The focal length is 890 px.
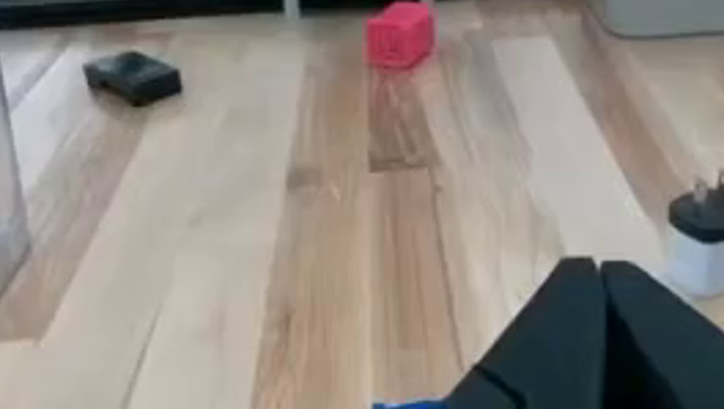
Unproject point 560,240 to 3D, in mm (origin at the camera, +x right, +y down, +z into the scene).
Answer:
(93, 17, 407)

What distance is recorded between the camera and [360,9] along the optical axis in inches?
28.64

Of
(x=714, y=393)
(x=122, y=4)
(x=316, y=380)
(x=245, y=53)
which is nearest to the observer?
(x=714, y=393)

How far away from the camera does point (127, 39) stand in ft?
2.314

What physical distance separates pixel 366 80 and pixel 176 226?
7.48 inches

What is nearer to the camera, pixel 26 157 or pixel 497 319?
pixel 497 319

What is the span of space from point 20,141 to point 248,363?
0.898ft

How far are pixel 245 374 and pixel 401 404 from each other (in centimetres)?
6.4

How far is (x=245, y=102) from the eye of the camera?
1.903 feet

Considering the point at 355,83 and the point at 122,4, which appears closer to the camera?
the point at 355,83

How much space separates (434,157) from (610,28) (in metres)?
0.216

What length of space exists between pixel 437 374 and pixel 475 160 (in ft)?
0.564

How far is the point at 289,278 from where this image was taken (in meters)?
0.407

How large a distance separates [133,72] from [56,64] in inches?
3.81

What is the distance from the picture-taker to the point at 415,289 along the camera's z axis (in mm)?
387

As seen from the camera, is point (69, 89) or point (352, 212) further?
point (69, 89)

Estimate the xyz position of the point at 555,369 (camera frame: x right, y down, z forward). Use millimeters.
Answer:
(16, 14, 74)

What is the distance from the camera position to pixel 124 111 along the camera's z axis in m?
0.589

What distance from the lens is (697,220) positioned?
0.348 meters

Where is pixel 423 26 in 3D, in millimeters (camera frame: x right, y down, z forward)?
(44, -123, 612)

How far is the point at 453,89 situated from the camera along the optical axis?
22.34 inches

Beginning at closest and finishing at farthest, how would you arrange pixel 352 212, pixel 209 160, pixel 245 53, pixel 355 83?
pixel 352 212, pixel 209 160, pixel 355 83, pixel 245 53

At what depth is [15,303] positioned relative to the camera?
41.5 cm
